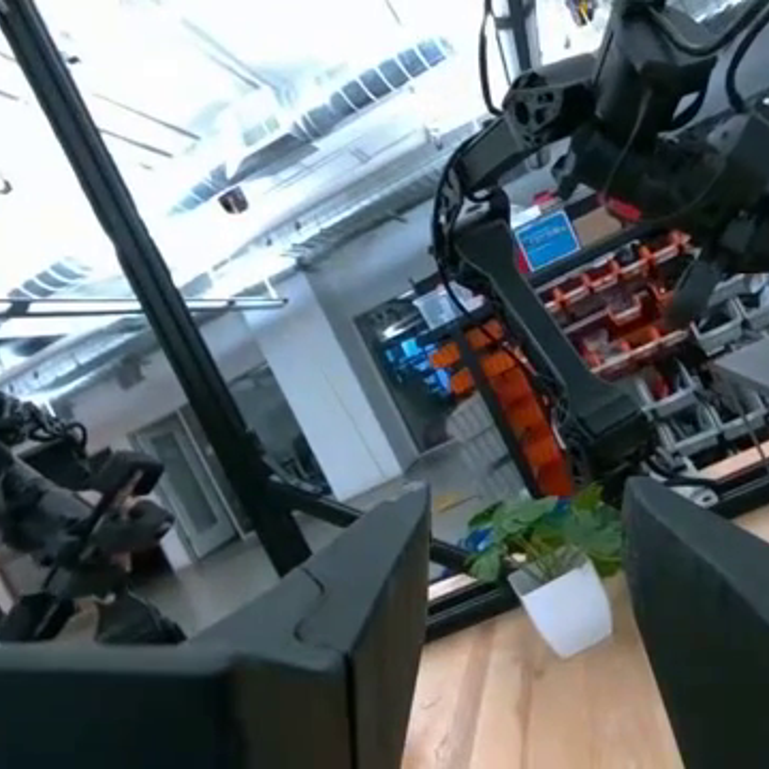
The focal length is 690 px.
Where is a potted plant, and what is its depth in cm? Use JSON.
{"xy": [552, 535], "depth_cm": 57.7}
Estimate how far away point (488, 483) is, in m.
3.042
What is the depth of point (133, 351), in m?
5.237
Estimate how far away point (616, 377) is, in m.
2.325
